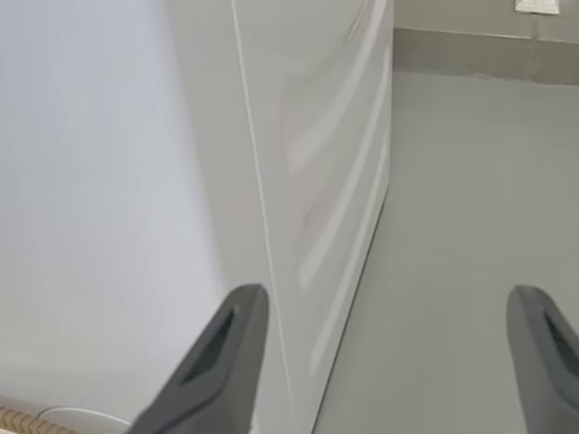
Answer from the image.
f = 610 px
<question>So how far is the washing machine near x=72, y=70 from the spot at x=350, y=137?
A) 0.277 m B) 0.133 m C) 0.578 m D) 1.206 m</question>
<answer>A</answer>
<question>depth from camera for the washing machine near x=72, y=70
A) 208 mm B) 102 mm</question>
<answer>A</answer>
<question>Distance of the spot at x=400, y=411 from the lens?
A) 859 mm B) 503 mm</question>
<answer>B</answer>
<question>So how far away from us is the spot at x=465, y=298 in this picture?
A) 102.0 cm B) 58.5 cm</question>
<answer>B</answer>
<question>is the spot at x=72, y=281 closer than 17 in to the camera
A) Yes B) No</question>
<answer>A</answer>
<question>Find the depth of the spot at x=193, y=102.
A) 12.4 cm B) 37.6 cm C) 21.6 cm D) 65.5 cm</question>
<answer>C</answer>
